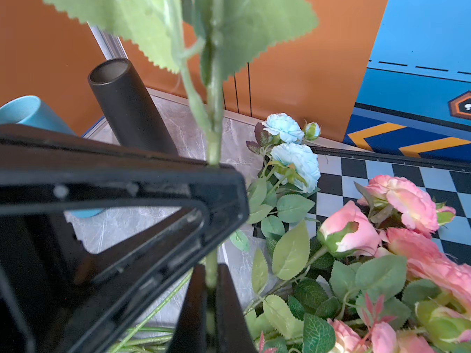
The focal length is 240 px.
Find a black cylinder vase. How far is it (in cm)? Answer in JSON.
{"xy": [132, 116], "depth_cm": 37.5}
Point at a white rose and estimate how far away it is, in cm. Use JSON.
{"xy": [296, 154], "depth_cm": 32.9}
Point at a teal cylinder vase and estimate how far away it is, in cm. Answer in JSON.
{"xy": [26, 110], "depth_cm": 33.9}
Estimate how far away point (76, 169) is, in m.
0.05
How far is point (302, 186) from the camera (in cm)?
34.4
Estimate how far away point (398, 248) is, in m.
0.25
